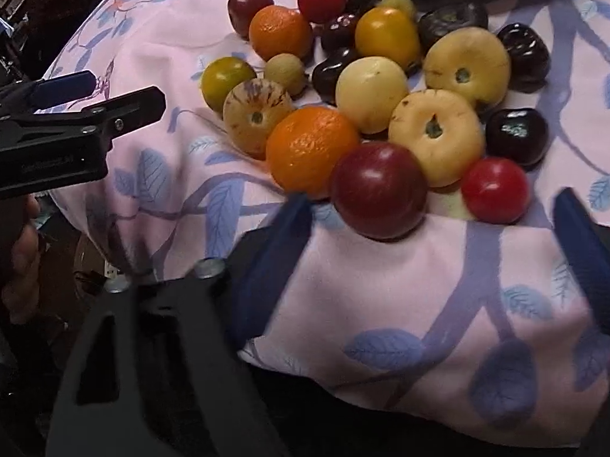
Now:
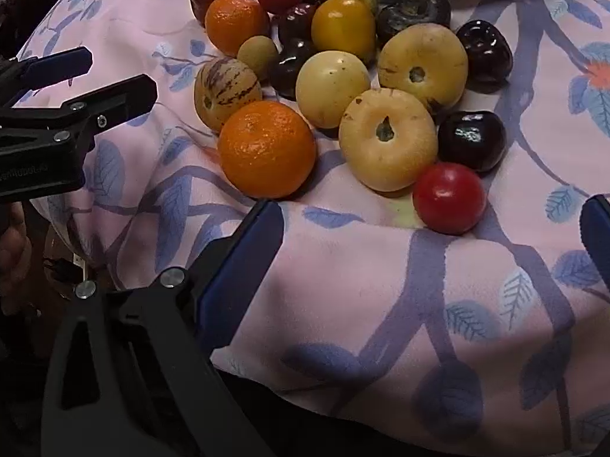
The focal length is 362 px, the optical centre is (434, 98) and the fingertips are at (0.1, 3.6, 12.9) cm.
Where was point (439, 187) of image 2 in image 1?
[485, 180]
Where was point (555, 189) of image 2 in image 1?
[596, 179]
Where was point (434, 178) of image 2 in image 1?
[481, 171]
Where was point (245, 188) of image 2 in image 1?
[295, 189]
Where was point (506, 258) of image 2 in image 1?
[555, 244]
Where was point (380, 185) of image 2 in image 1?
[431, 181]
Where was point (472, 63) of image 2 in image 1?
[514, 63]
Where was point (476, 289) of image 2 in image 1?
[529, 273]
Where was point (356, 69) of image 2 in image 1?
[392, 73]
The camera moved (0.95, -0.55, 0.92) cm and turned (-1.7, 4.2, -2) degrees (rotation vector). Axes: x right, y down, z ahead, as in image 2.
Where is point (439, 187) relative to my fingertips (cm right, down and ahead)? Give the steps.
Same point in image 1: (485, 180)
Lens distortion: too large to triangulate
Depth by eye: about 14.0 cm
Right of the camera = (x - centre x) * depth / focal length = (439 - 434) * 14.0 / 362 = 0.2 cm
Down from the camera = (y - centre y) * depth / focal length = (187 - 98) * 14.0 / 362 = 3.4 cm
From the fingertips = (right, down, depth) - fingertips = (0.2, 3.4, 14.0) - (0.1, 3.6, 12.9) = (0.1, -0.2, 1.1) cm
Between the fingers? maybe
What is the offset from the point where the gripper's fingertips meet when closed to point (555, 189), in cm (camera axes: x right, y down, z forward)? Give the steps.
Same point in image 1: (596, 179)
Lens distortion: too large to triangulate
Depth by eye: about 16.3 cm
Right of the camera: about 5.8 cm
Down from the camera: about 4.3 cm
From the fingertips = (right, down, depth) - fingertips = (5.8, 4.3, 16.3) - (0.1, 3.6, 12.9) = (5.7, 0.7, 3.4) cm
Between the fingers? no
